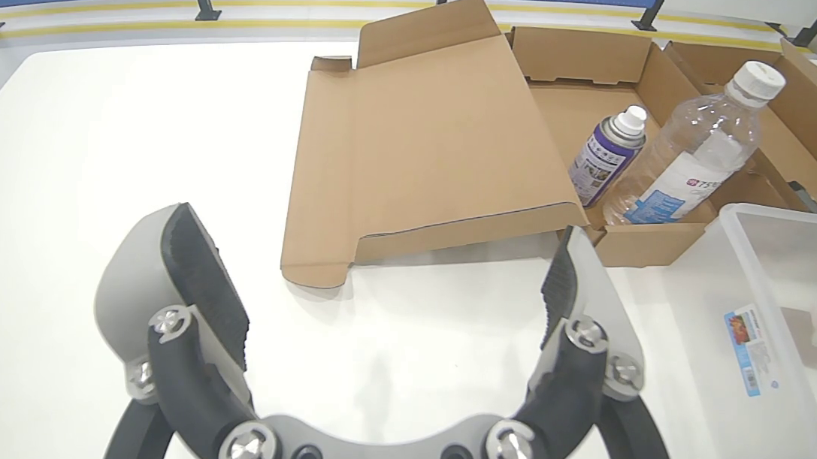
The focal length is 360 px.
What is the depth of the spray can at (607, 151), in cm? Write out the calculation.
Real size ≈ 4.4 cm
Endpoints: (589, 137), (626, 167)
Size in pixels = √((626 − 589)² + (167 − 137)²) = 48 px
Distance from the camera = focal length × real size / size in pixels = 360 × 4.4 / 48 = 33.0 cm
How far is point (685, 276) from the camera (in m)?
0.29
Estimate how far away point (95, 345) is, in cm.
28.4
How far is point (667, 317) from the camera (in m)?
0.32
